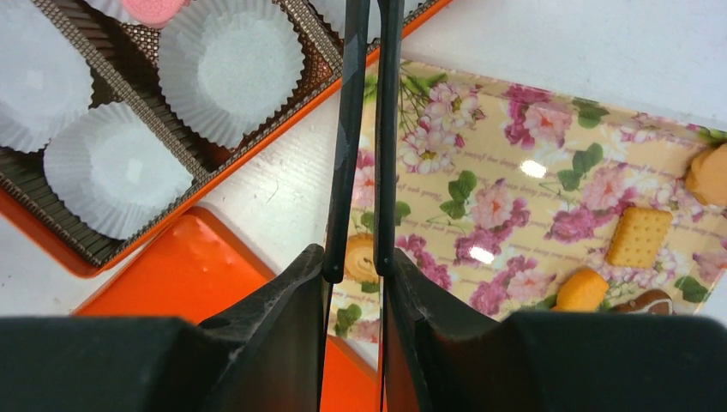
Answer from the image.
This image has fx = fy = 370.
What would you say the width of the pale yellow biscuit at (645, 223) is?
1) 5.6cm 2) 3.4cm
2)
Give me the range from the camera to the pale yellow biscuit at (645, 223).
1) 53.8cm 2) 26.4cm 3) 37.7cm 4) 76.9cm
2)
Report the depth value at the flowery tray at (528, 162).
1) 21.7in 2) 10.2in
2)
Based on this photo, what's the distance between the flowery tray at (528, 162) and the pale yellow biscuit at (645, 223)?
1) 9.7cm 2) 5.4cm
1)
